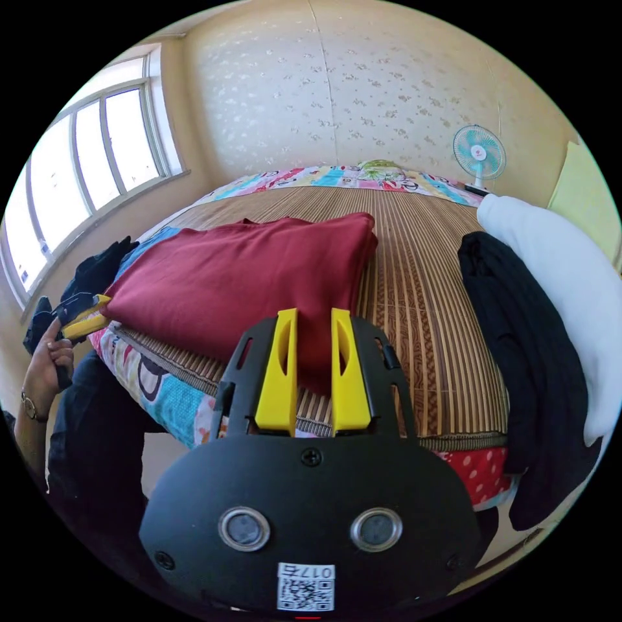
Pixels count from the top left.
d(the spot at pixel (205,201), the mat at (421,285))	1.373 m
the spot at pixel (256,409) ↔ the spot at pixel (429,245) distance	0.415 m
the spot at pixel (256,409) range from camera	0.063 m
camera range to the mat at (421,285)	0.237 m
the spot at pixel (429,245) camera range	0.316 m
greater camera distance (the spot at pixel (205,201), the spot at pixel (170,349))	the spot at pixel (205,201)
Distance (the spot at pixel (170,349), the spot at pixel (405,367))	0.285 m
nearer of the spot at pixel (282,201) and the spot at pixel (265,388)	the spot at pixel (265,388)
